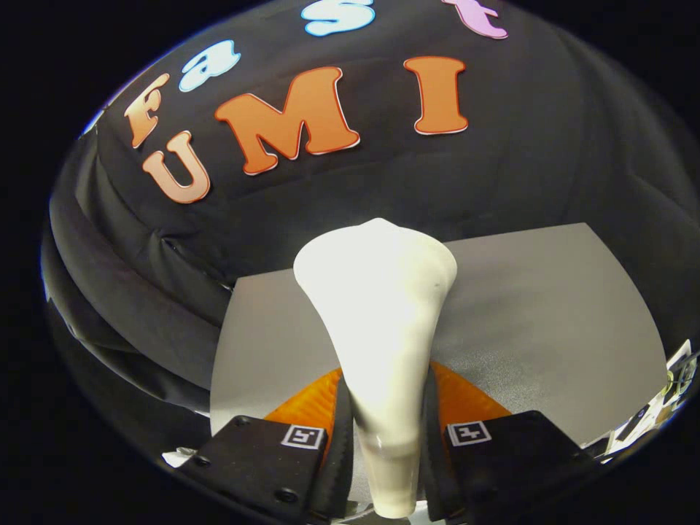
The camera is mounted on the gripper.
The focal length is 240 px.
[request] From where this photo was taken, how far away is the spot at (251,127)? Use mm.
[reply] 529 millimeters
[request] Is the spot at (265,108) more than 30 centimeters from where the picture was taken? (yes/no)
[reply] yes
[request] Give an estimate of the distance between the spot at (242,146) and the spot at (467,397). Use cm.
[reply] 78.8 centimeters
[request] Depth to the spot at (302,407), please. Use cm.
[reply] 8.9 centimeters
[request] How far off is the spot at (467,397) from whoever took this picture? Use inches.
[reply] 3.3 inches
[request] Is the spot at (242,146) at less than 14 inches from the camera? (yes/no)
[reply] no
